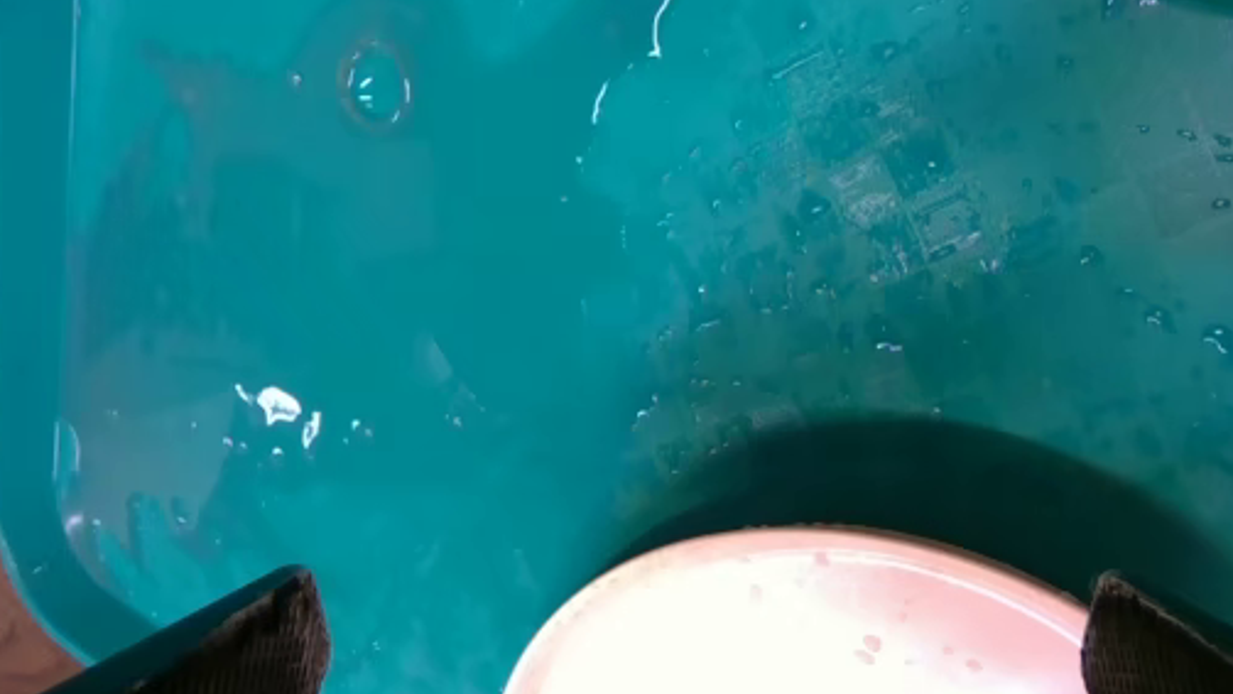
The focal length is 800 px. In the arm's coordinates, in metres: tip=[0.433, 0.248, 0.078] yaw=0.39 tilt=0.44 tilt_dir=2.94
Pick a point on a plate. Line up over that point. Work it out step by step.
Plate: pixel (832, 643)
Going straight down, the gripper lands at: (840, 419)
Offset right in the image: about 0.002 m
Offset up in the image: about -0.047 m
Image right, in the arm's axes = (cos(yaw), sin(yaw)) = (cos(0.39), sin(0.39)) = (0.925, 0.380)
Image up, in the arm's axes = (-sin(yaw), cos(yaw)) = (-0.380, 0.925)
Move = offset right * image right + offset up * image up = 0.002 * (0.925, 0.380) + (-0.047) * (-0.380, 0.925) = (0.020, -0.043) m
Goal = tip + move = (0.433, 0.248) + (0.020, -0.043) = (0.453, 0.205) m
Length of the move = sqrt(0.020^2 + (-0.043)^2) = 0.047 m
Lined up before moving (within 0.02 m)? 0.047 >= 0.02, so no
